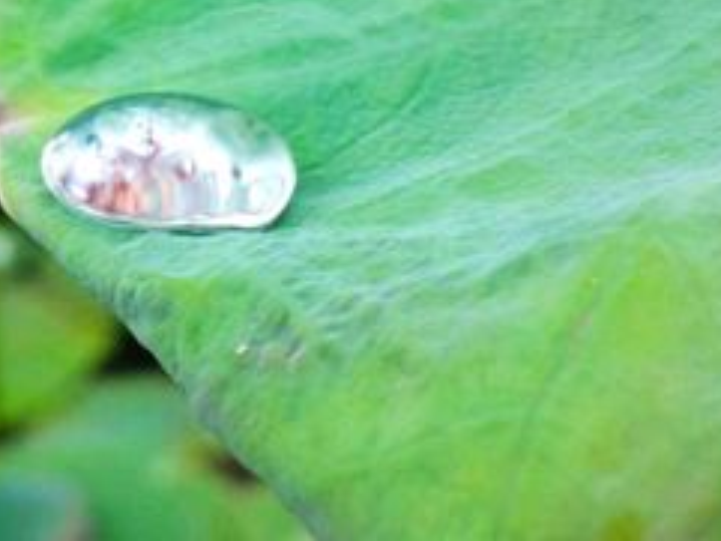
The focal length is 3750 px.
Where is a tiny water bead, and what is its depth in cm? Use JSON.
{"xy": [169, 165], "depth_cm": 35.4}
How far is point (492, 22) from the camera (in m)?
0.369
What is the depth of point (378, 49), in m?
0.370
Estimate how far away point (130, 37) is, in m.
0.377
